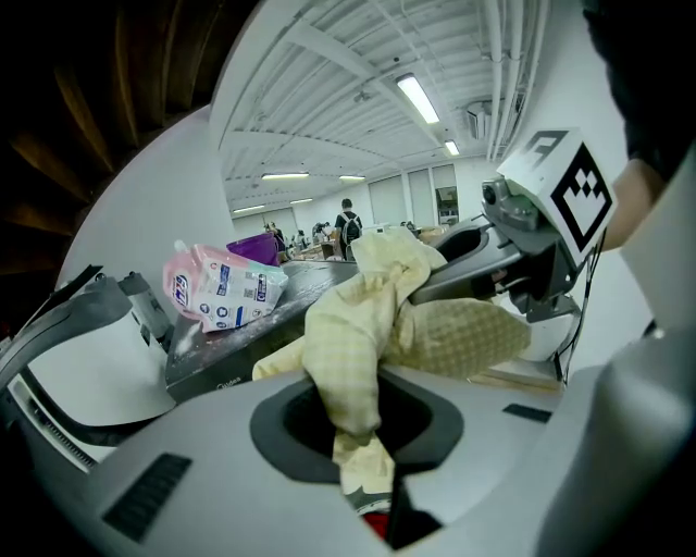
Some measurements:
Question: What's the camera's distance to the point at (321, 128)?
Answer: 2079 millimetres

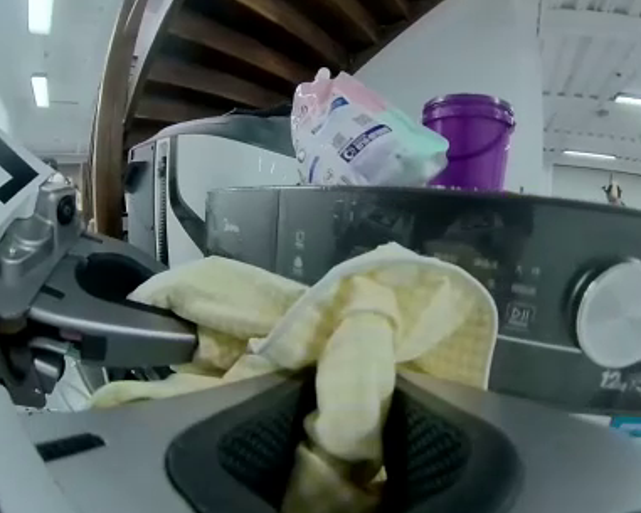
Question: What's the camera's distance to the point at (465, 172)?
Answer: 347 millimetres

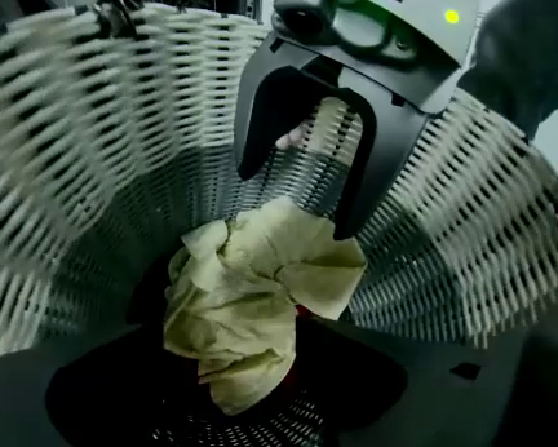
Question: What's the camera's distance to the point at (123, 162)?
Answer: 117 millimetres

